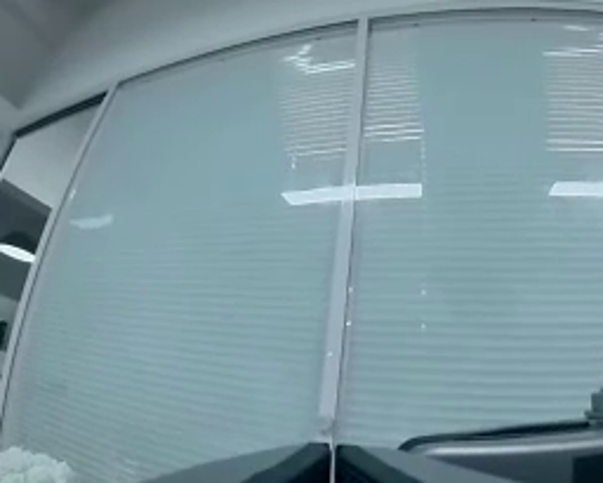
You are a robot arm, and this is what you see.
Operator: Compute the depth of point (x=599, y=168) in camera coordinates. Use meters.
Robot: The camera is 0.64 meters from point (x=599, y=168).
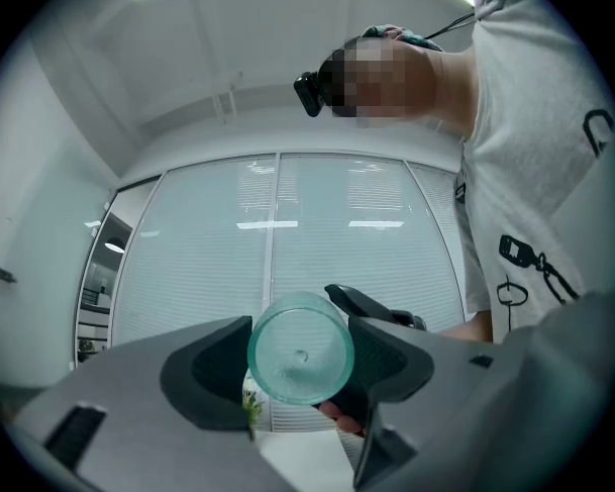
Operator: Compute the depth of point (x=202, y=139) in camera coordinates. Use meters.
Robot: The camera is 1.19 meters from point (x=202, y=139).
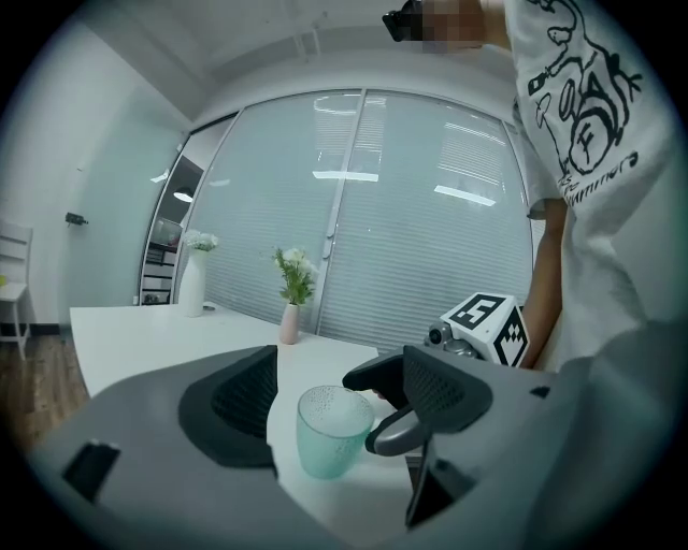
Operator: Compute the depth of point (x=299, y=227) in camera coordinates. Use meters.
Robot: The camera is 0.75 meters from point (x=299, y=227).
